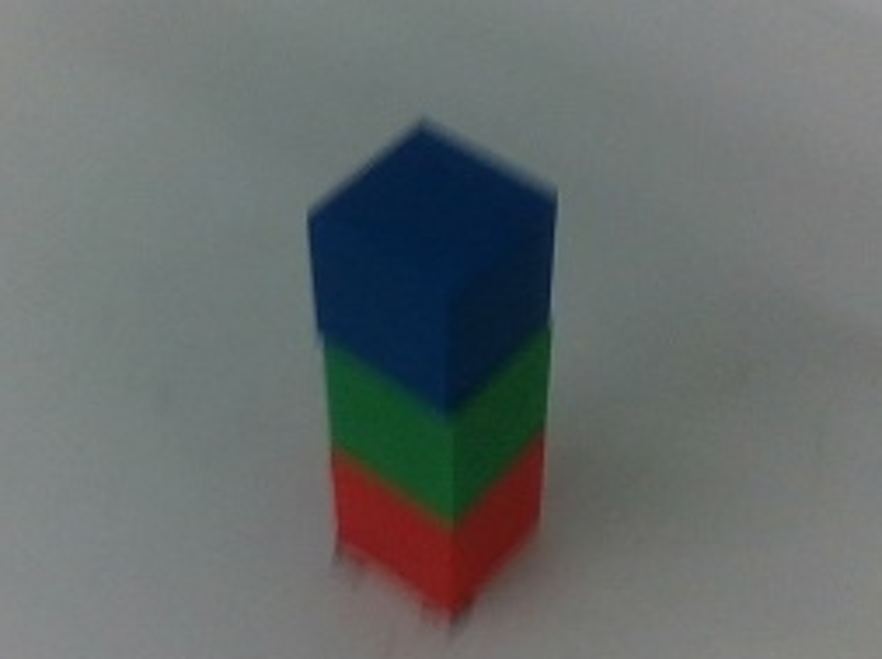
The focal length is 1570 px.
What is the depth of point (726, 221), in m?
0.635
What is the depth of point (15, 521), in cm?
53.3
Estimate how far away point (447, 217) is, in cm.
42.4
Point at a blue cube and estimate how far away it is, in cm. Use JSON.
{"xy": [437, 224], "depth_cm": 42.3}
